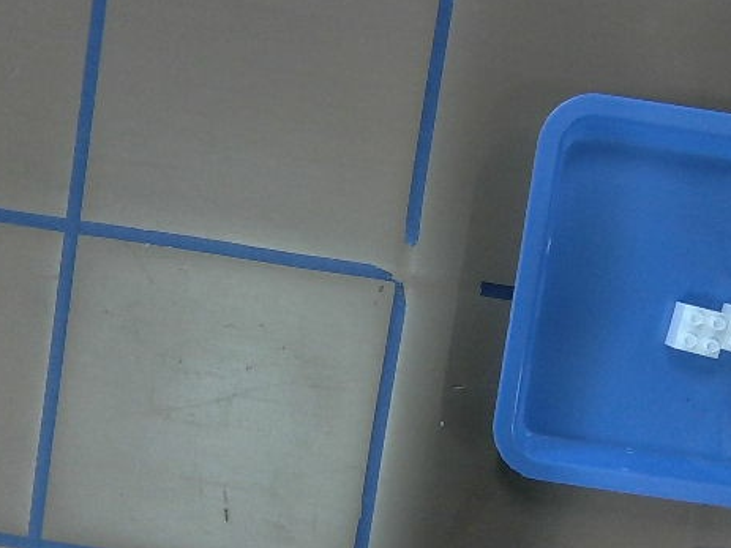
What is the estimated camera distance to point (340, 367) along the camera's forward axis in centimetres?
53.2

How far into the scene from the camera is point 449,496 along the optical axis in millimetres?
531

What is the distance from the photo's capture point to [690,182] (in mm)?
506

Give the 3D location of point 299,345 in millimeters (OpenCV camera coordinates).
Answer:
(-48, 52, 533)

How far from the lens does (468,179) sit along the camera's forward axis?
51.8cm

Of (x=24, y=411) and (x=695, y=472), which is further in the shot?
(x=24, y=411)

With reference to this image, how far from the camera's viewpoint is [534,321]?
516 mm

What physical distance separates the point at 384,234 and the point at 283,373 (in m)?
0.12

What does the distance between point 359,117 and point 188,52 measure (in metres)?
0.13

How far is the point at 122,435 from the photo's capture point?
1.792ft

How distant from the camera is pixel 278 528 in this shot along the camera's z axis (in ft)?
1.78

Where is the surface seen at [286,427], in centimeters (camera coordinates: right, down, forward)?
(-5.7, 11.2, 53.7)

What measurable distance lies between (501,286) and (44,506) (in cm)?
37.4

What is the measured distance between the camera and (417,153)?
20.47 inches

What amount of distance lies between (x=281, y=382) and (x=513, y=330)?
17.3cm

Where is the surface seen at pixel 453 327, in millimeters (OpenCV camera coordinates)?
(64, 39, 524)

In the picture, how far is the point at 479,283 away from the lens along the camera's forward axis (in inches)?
20.54

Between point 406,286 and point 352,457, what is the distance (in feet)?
0.43

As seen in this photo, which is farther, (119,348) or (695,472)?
(119,348)

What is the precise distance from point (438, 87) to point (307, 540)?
1.127 feet
